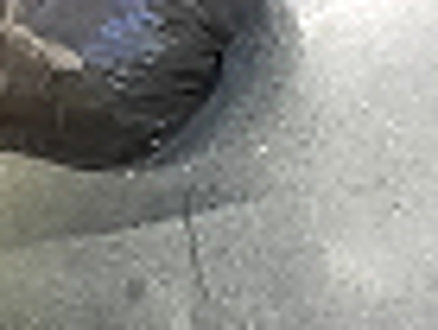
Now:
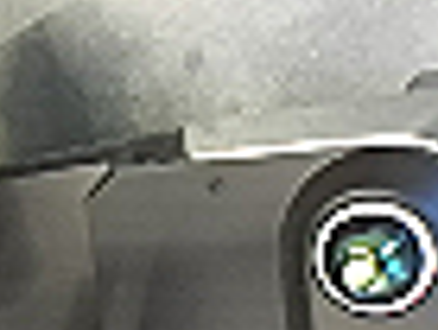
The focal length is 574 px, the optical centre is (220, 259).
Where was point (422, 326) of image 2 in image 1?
out of view
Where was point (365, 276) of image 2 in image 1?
out of view
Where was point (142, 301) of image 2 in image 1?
out of view
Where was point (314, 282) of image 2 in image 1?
out of view
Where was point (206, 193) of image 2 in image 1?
out of view
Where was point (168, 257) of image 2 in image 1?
out of view
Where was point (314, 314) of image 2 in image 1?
out of view
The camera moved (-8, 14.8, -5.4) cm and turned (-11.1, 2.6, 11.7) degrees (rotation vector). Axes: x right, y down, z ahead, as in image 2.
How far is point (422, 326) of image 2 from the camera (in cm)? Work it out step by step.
Match in image 1: out of view, so can't triangulate
Estimated depth ~ 25.7 cm
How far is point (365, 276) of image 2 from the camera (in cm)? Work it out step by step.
Match in image 1: out of view, so can't triangulate
Estimated depth ~ 25.0 cm
